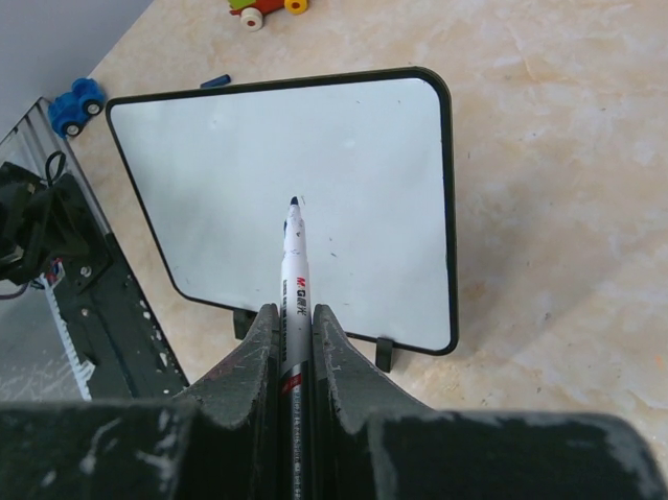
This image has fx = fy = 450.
Along the camera's viewing axis, the white marker at x=295, y=259 is 0.154 meters out.
Of the spot at x=382, y=27 and the blue toy car at x=75, y=103, the one in front from the camera's view is the spot at x=382, y=27.
Measured from the camera, the spot at x=492, y=205 is 0.398 meters away.
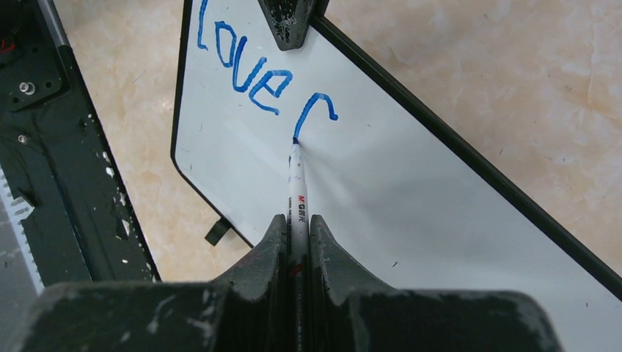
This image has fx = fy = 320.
Along the camera's viewing axis, the marker at x=297, y=184 is 0.155 meters out.
Of the whiteboard at x=411, y=221 and the spot at x=381, y=98, the one in front from the camera's view is the spot at x=381, y=98.
Measured from the camera, the spot at x=599, y=194 is 0.288 meters away.
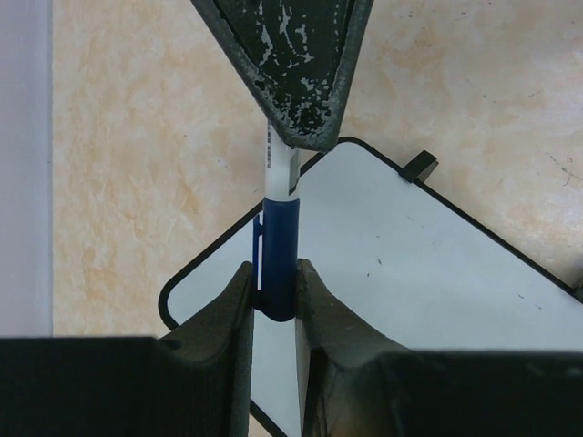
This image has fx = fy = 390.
Along the camera's viewing axis, the marker at x=280, y=177 is 0.114 meters out.
Of the spot at x=536, y=268 and the spot at x=395, y=38, the one in front from the camera's view is the spot at x=536, y=268.
Measured from the camera, the spot at x=264, y=37 is 0.083 meters away.
